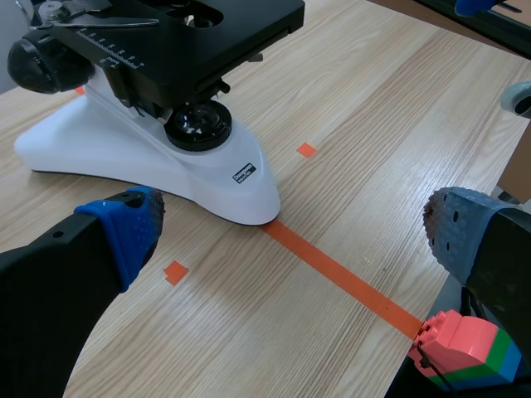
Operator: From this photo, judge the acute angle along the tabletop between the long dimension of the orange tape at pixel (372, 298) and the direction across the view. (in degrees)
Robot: 40
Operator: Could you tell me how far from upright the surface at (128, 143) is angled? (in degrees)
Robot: 67
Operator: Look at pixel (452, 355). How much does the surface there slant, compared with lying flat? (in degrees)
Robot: 79
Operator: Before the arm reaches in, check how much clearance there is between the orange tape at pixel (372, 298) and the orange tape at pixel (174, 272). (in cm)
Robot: 8.7
